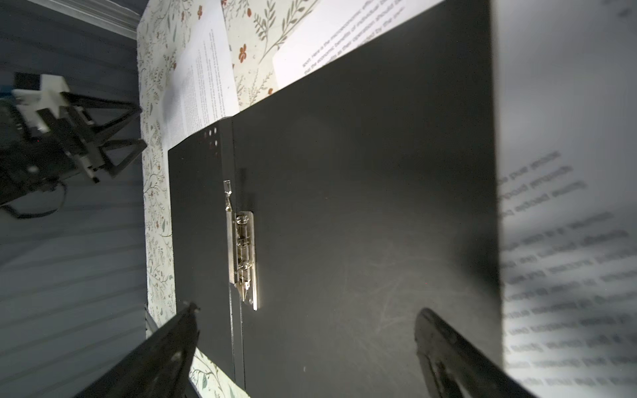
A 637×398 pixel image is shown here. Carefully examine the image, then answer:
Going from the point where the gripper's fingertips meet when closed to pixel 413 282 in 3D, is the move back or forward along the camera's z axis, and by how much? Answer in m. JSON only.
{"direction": "forward", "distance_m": 0.033}

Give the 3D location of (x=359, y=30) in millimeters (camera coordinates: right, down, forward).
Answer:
(35, -101, 146)

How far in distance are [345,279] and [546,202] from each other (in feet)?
0.369

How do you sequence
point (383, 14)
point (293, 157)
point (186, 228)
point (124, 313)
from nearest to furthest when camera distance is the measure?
point (383, 14) < point (293, 157) < point (186, 228) < point (124, 313)

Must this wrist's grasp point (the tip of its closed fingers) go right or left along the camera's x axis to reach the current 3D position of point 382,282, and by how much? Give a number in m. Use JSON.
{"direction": "right", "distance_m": 0.048}

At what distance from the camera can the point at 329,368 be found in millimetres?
174

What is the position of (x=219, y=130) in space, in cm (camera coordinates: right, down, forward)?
(-10.9, -7.5, 27.9)

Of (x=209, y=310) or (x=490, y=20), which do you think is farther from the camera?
(x=209, y=310)

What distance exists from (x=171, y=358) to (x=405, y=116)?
148mm

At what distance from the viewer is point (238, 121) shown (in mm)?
252

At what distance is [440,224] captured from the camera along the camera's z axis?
11.7 cm

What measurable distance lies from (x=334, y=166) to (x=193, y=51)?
31.1 centimetres

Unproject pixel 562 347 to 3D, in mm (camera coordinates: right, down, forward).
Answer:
(103, 58, 90)

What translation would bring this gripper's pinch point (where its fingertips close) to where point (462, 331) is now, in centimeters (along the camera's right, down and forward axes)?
(7.9, 1.4, 1.8)

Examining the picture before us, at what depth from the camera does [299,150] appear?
0.187 metres

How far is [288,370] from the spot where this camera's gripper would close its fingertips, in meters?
0.155

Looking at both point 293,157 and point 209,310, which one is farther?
point 209,310

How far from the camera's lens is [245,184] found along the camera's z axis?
24.5 cm

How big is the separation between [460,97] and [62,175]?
0.437m

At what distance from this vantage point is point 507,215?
9.9cm

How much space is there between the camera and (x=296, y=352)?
19.9 centimetres

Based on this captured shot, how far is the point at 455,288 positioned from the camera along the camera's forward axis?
11.4 cm

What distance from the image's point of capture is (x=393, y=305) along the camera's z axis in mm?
136

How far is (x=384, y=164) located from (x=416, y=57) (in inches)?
2.21

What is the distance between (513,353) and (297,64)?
214 mm

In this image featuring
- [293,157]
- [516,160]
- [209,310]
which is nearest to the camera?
[516,160]

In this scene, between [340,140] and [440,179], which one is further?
[340,140]
